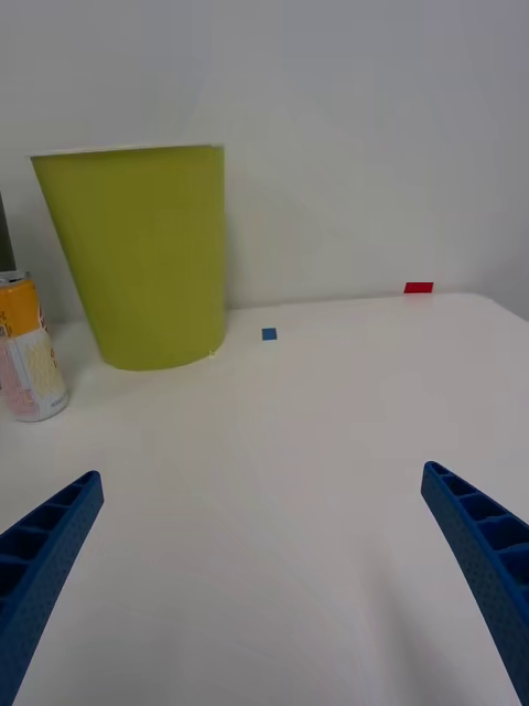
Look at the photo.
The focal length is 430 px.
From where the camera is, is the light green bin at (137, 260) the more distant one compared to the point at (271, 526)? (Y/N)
Y
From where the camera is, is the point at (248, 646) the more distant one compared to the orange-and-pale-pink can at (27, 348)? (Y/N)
N
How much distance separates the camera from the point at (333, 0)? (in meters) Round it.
0.50
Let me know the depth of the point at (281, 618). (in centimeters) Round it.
23
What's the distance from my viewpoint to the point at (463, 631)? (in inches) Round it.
8
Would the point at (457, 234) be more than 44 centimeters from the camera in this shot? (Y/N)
Y
